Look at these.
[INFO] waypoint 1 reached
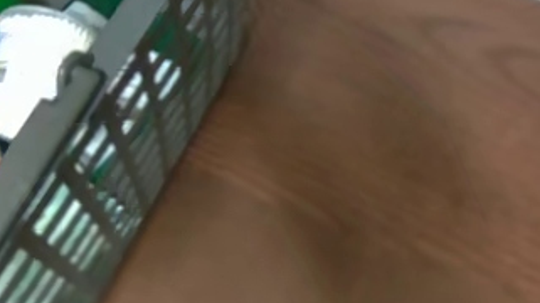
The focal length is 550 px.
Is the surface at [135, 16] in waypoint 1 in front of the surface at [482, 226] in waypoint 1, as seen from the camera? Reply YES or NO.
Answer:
YES.
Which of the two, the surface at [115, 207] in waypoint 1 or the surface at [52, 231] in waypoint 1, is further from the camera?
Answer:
The surface at [115, 207] in waypoint 1.
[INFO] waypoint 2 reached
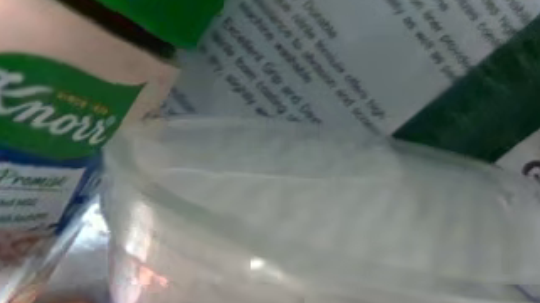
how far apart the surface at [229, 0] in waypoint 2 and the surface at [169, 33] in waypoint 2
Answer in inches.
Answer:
1.5 inches.
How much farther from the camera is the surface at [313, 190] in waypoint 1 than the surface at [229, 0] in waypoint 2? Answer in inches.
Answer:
15.7 inches.
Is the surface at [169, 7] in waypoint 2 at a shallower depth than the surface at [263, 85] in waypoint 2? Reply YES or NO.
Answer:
YES.
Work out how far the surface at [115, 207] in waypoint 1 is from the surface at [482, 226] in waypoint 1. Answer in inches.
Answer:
13.1 inches.
